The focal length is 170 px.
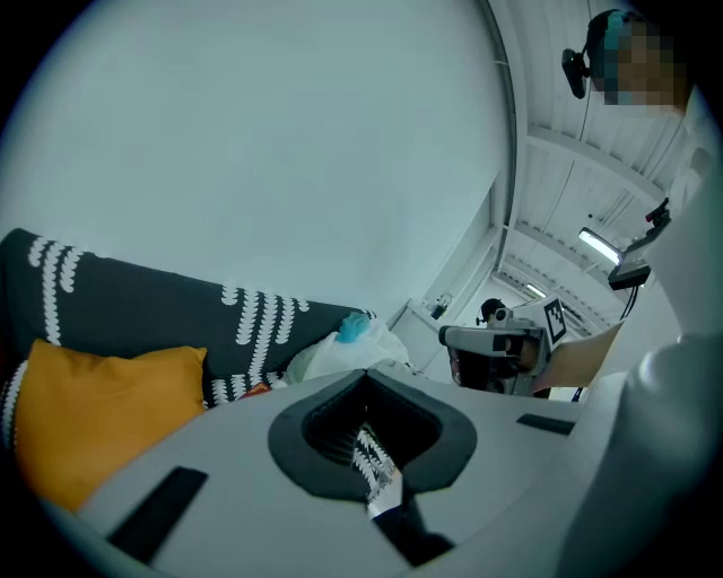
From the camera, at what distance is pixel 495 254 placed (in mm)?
3420

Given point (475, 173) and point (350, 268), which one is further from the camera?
point (475, 173)

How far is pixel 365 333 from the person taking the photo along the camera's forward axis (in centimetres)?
81.9

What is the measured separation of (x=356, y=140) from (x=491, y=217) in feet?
9.083

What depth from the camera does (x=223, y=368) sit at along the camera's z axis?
42.4 cm

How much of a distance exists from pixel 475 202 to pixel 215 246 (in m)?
1.669

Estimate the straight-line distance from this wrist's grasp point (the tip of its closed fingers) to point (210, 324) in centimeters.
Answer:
50.7

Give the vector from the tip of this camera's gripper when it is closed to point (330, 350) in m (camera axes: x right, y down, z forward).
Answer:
(-0.136, 0.191, 0.527)

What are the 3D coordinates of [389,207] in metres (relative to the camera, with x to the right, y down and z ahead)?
(0.109, -0.344, 0.678)

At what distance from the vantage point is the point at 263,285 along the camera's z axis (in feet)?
1.685

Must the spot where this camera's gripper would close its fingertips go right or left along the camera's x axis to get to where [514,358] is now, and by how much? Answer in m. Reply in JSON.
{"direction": "right", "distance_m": 0.192}

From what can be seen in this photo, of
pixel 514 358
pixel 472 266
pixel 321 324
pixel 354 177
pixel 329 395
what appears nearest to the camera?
pixel 329 395

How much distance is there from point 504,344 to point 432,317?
3.597ft

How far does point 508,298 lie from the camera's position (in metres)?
3.980

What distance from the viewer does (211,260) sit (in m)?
0.369

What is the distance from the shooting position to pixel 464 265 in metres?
2.531

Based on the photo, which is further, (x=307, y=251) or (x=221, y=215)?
(x=307, y=251)

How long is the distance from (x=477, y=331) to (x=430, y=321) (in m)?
1.102

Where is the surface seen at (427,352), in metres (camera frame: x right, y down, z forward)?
(0.479, 0.484, 1.184)

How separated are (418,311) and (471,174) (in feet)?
3.521

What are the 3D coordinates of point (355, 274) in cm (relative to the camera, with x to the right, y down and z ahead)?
(-3.7, -6.1, 77.5)

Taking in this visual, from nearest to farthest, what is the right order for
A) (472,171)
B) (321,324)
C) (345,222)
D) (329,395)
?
1. (329,395)
2. (345,222)
3. (321,324)
4. (472,171)

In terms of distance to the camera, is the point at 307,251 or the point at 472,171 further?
the point at 472,171

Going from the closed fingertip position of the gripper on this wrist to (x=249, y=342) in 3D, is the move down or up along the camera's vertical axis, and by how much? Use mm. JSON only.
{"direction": "down", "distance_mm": 120}

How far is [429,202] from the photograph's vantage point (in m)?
0.831

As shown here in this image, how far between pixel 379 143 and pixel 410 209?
353mm

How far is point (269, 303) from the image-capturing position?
0.513 m
